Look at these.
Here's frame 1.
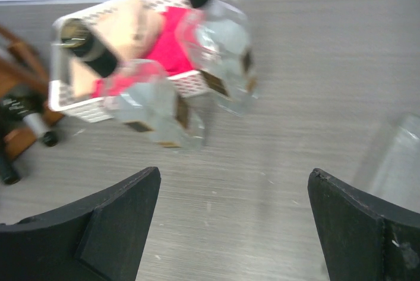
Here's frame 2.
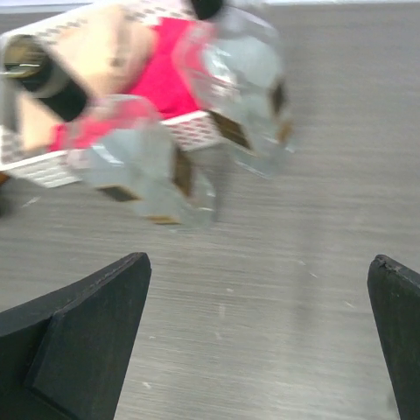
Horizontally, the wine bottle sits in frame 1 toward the left.
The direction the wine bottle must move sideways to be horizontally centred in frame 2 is right.
